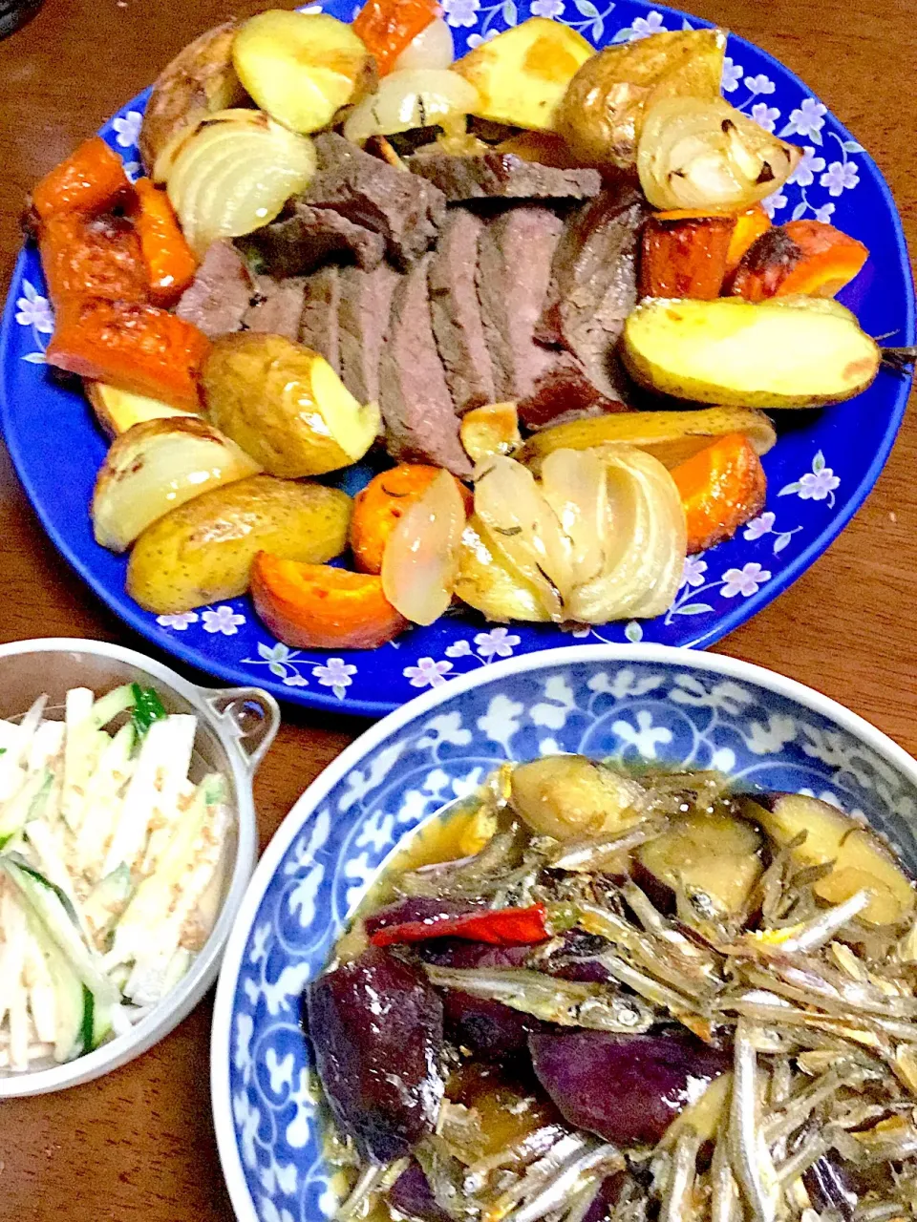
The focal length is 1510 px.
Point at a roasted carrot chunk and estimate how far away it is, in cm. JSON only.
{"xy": [130, 348], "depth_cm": 47.9}
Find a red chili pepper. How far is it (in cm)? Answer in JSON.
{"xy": [472, 928], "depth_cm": 37.4}
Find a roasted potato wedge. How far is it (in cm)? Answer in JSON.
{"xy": [653, 434], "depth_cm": 46.9}
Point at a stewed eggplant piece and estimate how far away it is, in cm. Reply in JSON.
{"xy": [378, 1052], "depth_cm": 36.4}
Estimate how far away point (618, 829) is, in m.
0.396
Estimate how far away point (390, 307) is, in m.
0.505
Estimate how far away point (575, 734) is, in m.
0.423
